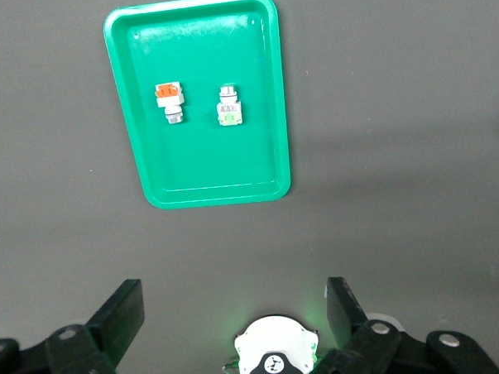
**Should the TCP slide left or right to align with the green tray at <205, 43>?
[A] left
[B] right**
[A] left

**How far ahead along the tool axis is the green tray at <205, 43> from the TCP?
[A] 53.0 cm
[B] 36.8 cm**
[B] 36.8 cm

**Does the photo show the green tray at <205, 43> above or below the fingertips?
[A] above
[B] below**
[A] above

